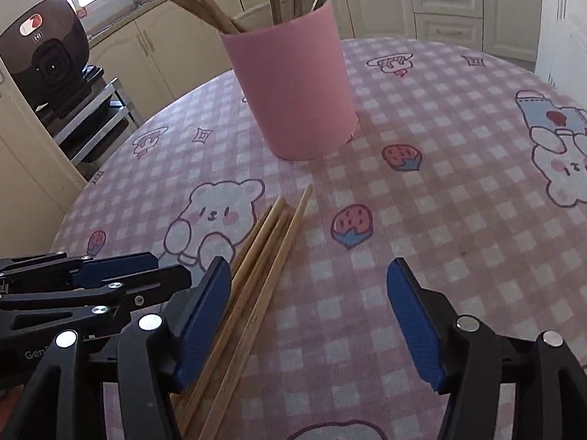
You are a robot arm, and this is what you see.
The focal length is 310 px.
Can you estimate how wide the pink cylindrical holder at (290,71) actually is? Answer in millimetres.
74
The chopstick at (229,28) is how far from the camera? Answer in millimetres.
177
